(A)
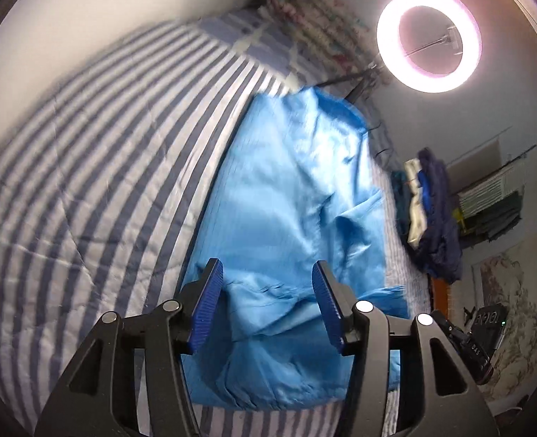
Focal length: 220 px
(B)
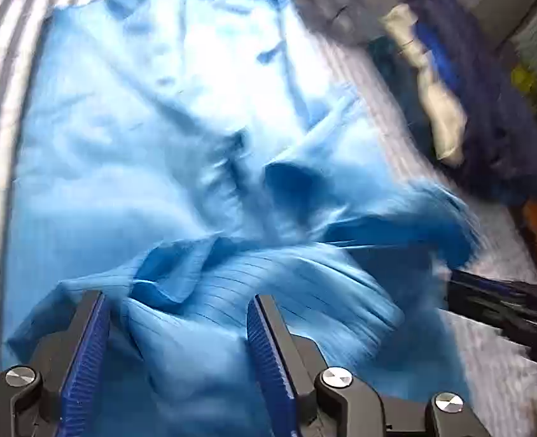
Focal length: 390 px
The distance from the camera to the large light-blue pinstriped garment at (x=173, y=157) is 9.5 inches.
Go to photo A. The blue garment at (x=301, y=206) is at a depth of 10.4 inches.
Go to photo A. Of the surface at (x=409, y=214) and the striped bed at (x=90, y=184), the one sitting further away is the surface at (x=409, y=214).
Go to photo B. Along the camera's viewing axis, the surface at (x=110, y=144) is 8.9 inches out.
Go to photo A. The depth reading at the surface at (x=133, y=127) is 7.1 inches.
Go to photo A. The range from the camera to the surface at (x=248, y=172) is 9.5 inches.
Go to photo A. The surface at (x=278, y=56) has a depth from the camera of 20.5 inches.
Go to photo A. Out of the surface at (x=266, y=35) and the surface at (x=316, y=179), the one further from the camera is the surface at (x=266, y=35).
